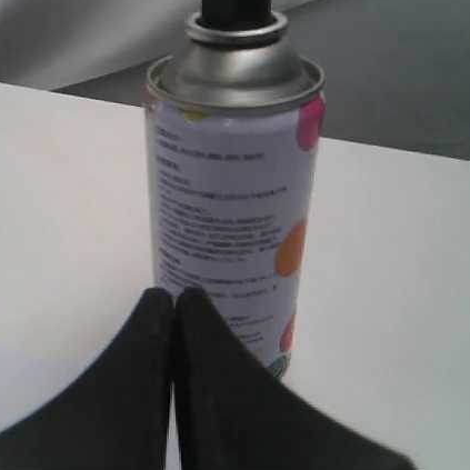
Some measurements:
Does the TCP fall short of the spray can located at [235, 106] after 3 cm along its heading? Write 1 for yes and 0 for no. 1
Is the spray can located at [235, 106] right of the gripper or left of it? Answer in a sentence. To bring the tool in line with the spray can located at [235, 106], nudge it right.
